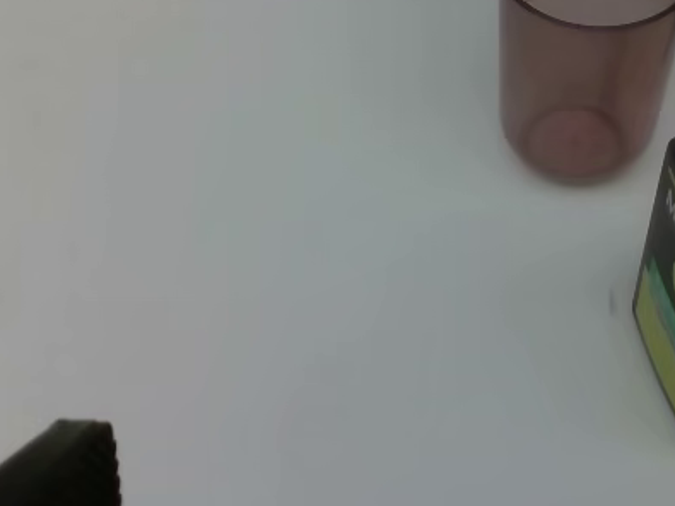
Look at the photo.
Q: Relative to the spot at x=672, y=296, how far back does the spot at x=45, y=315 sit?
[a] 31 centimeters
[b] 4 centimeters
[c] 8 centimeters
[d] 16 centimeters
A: [c]
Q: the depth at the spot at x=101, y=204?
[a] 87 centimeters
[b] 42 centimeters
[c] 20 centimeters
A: [b]
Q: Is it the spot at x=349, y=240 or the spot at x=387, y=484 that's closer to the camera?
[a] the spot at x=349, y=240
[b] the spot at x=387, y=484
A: [b]
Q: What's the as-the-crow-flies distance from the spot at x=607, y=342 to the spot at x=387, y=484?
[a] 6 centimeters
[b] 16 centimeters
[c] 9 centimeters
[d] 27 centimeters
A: [c]
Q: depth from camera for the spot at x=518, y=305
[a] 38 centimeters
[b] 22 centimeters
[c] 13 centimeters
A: [a]
